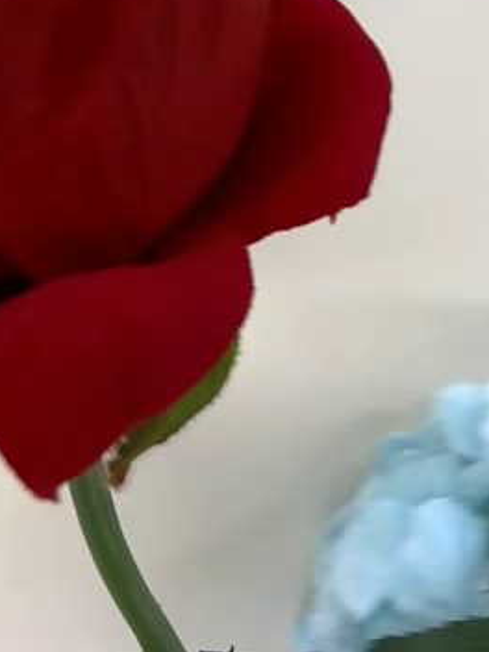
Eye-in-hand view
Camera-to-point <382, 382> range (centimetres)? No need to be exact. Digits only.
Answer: 28
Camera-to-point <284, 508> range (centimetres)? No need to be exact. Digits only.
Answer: 27
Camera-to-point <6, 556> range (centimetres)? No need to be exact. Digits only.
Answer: 26
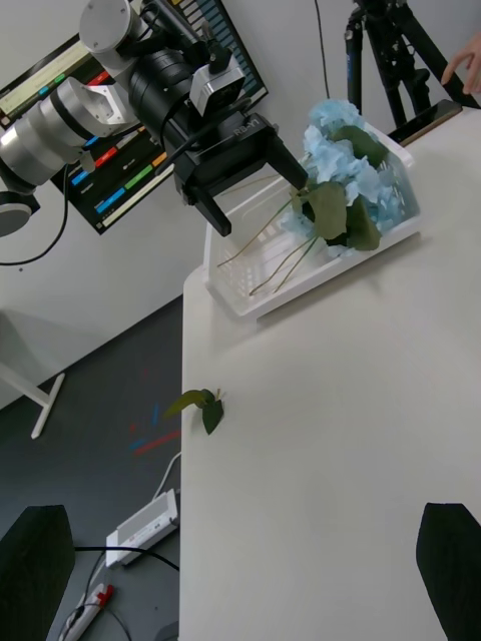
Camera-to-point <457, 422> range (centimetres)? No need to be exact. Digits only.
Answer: 39
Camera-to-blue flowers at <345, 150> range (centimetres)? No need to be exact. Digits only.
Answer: 61
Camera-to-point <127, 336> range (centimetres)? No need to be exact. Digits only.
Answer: 298
